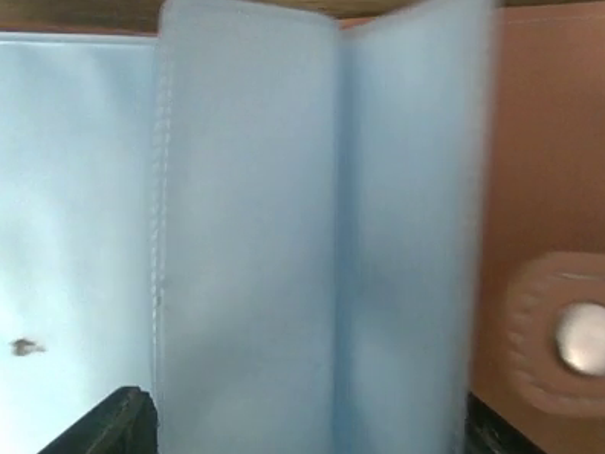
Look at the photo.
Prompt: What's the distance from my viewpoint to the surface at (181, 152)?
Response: 90 millimetres.

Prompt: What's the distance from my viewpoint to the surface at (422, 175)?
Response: 87 millimetres.

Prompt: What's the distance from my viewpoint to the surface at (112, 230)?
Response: 114 millimetres.

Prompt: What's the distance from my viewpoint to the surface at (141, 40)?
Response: 113 millimetres.

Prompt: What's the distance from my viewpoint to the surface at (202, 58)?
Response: 90 millimetres.

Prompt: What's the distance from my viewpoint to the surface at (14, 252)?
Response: 116 millimetres.

